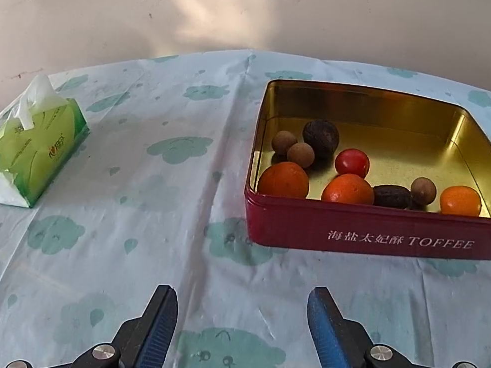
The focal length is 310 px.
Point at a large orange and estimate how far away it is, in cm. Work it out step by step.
Pixel: (282, 179)
Endpoints: (261, 176), (308, 181)
Span in the image = √((308 - 261)² + (181 - 176)²) = 47 px
Physical span ≈ 3.7 cm
Depth = focal length · physical span / span in the image = 310 · 3.7 / 47 = 24.4 cm
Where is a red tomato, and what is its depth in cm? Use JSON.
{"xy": [351, 161], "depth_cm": 25.1}
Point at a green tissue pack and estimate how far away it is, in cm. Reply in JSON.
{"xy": [43, 130], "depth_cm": 27.5}
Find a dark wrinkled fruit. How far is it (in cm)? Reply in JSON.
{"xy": [320, 134], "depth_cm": 27.4}
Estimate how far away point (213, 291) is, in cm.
20.6
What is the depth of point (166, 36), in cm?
59.1
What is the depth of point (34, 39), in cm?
61.6
